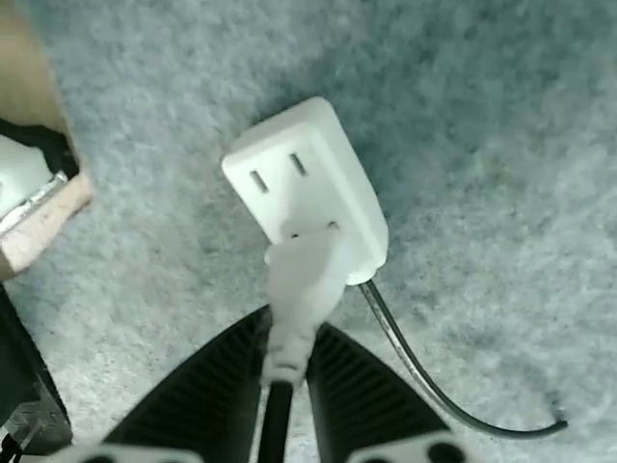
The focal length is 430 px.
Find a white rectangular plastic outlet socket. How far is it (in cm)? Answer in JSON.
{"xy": [294, 169], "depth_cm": 11.1}
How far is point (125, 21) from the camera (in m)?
0.111
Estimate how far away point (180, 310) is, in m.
0.166
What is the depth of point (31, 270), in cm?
16.0
